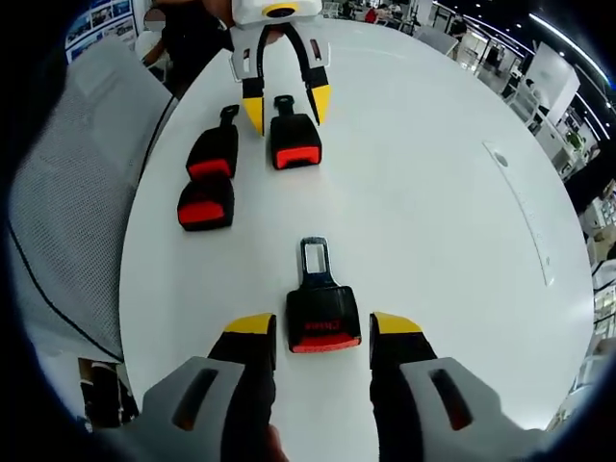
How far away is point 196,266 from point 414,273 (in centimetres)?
18.7

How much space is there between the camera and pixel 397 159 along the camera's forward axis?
218 millimetres

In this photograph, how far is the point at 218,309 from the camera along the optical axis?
13.8cm

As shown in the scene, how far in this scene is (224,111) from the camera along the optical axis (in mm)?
239

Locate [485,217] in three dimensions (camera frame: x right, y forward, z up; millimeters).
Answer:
(220, 195, 18)

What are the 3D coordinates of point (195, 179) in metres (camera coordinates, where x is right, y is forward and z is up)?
(-0.114, 0.168, 0.049)

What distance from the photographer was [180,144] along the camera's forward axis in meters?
0.217

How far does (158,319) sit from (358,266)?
18.1 cm

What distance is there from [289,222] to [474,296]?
0.197 metres

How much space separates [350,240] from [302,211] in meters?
0.049

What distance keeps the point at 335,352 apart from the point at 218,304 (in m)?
0.095

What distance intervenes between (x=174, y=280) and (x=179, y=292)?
12mm

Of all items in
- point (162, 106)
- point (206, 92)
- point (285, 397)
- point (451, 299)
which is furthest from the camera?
point (206, 92)

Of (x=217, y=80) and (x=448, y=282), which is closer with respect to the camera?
(x=448, y=282)

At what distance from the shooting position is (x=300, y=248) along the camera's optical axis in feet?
0.538

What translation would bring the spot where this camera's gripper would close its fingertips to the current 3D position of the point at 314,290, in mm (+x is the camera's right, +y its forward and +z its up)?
(-4, 10, 21)

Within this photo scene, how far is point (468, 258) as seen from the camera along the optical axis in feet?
0.553

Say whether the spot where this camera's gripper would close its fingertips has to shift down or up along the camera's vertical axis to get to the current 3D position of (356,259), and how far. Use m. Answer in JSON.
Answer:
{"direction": "up", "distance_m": 0.038}

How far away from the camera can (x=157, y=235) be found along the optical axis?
0.160 m

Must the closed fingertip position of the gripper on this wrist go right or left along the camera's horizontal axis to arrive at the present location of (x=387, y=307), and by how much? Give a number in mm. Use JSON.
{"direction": "right", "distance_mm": 54}

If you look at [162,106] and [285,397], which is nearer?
[285,397]

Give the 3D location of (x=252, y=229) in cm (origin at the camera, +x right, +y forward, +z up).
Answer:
(-5.3, 16.9, 0.1)

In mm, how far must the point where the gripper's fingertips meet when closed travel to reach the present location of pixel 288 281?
43

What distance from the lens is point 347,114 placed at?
0.823ft

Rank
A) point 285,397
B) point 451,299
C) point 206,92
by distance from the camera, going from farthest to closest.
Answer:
point 206,92 → point 451,299 → point 285,397

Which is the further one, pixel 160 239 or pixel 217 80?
pixel 217 80

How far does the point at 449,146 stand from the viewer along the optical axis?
24.7cm
